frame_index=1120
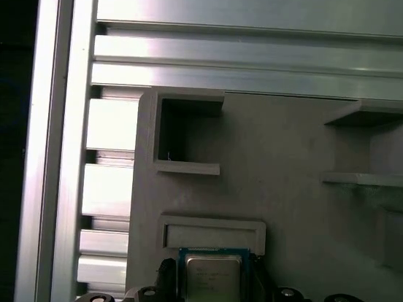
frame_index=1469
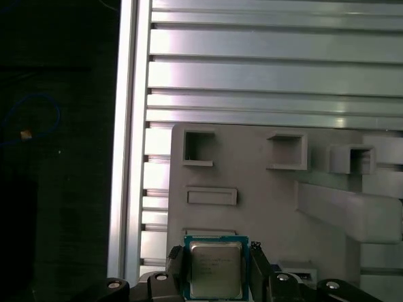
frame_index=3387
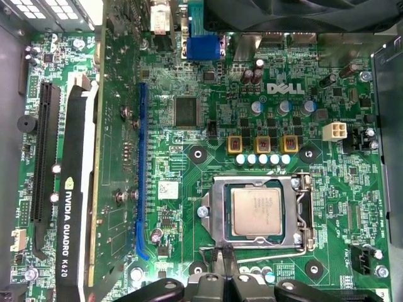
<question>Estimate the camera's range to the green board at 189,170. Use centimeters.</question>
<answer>16.7 cm</answer>
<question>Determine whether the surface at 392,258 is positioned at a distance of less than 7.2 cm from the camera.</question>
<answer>No</answer>
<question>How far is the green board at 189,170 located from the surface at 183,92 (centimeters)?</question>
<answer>5.4 cm</answer>
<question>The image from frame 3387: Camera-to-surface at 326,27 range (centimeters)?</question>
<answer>12.6 cm</answer>
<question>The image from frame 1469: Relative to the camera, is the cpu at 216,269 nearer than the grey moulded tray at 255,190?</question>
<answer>Yes</answer>
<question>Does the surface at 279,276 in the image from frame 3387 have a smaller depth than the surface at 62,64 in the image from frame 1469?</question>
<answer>Yes</answer>
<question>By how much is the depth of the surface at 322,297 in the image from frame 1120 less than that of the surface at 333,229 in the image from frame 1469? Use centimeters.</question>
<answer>13.8 cm</answer>
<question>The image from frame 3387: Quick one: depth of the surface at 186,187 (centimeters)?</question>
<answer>16.6 cm</answer>
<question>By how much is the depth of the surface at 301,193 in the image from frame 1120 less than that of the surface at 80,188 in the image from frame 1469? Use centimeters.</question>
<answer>101.3 cm</answer>
